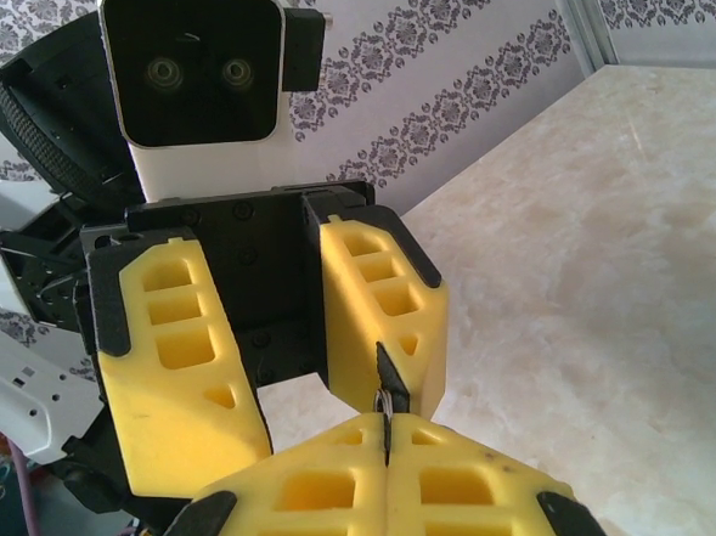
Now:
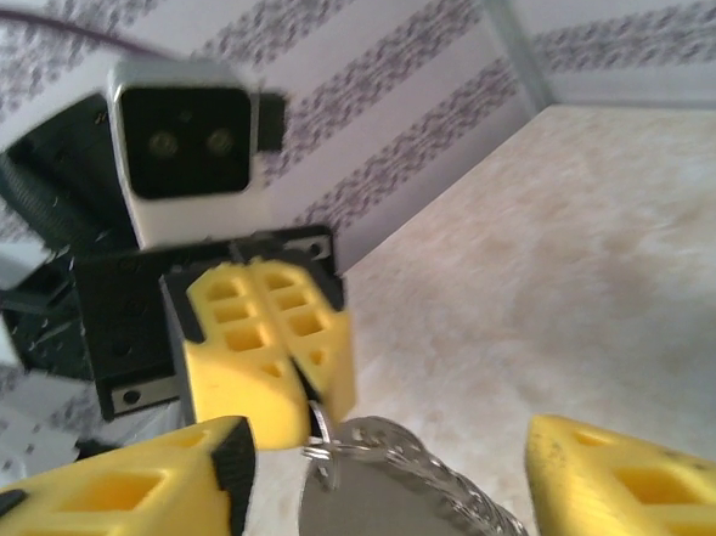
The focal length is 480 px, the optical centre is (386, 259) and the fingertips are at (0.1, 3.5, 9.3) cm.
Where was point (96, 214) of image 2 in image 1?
[105, 154]
